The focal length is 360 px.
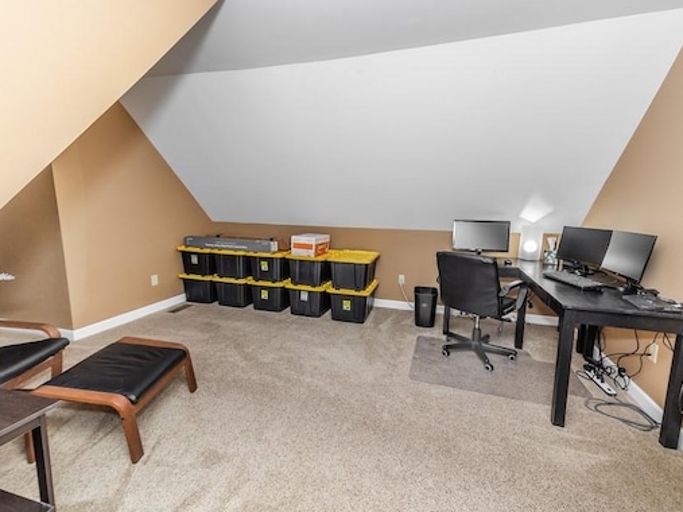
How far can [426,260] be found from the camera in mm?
4217

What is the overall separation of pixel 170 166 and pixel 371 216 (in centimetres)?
242

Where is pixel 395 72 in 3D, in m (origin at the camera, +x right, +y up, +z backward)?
(0.40, 1.38, -2.70)

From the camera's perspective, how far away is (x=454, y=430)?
2.10 m

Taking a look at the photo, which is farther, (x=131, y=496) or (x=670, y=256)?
(x=670, y=256)

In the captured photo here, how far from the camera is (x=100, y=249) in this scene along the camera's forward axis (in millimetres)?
3491

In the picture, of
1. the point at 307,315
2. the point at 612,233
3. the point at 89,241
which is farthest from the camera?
the point at 307,315

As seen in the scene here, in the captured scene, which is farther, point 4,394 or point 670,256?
point 670,256

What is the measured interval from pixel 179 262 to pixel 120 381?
9.31 ft

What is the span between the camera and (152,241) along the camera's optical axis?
4.10 meters

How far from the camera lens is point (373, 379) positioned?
269cm

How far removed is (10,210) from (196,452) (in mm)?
3032

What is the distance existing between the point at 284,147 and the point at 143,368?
233 cm

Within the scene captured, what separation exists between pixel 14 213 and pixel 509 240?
16.0 feet

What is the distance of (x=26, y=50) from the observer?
111cm

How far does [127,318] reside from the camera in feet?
12.4

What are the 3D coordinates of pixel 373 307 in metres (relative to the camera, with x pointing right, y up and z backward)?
(0.40, -0.65, -4.42)

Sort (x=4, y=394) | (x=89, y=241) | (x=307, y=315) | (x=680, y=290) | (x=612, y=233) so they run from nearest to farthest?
1. (x=4, y=394)
2. (x=680, y=290)
3. (x=612, y=233)
4. (x=89, y=241)
5. (x=307, y=315)

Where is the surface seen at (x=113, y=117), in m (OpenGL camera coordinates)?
(-2.22, 1.35, -3.48)

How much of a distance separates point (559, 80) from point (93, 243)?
164 inches

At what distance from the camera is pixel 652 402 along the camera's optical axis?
224 centimetres

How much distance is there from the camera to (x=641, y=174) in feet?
8.39

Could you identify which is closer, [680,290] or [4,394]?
[4,394]
